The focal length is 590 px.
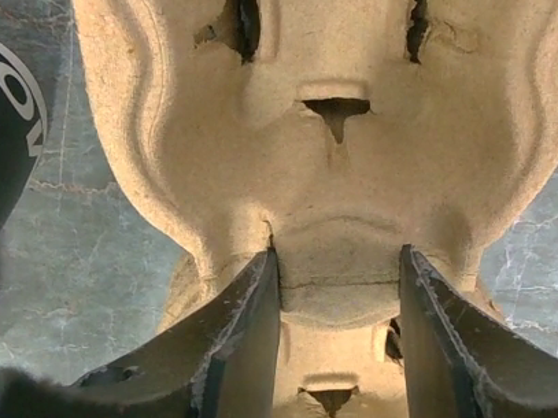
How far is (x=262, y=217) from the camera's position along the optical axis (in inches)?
5.77

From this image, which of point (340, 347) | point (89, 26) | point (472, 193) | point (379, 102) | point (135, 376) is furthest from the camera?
point (340, 347)

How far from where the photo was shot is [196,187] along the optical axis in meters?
0.144

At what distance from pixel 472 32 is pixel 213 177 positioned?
7.2 centimetres

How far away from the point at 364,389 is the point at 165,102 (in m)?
0.136

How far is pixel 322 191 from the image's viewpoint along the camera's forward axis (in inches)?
5.71

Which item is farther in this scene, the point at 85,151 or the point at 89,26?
the point at 85,151

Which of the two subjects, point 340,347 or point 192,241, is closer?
point 192,241

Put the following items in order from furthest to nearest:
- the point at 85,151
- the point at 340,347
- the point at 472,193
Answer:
the point at 85,151 > the point at 340,347 > the point at 472,193

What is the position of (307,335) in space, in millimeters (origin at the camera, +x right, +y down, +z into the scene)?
(10, 43, 203)

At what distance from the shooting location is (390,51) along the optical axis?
0.160m

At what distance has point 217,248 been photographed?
0.146 meters

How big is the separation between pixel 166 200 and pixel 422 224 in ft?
0.200

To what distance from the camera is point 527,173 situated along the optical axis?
5.18 inches

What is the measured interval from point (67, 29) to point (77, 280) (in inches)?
4.01

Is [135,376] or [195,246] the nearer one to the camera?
[135,376]

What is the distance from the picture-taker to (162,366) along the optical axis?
80mm

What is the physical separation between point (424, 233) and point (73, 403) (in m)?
0.113

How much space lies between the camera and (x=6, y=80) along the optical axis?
18.8 centimetres

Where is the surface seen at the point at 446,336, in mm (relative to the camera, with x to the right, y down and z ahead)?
(25, 19, 88)

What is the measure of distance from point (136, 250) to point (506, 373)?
0.642 feet

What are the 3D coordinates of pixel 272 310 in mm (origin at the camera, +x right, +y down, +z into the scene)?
(-1, 20, 117)

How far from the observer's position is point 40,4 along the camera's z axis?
0.204 m
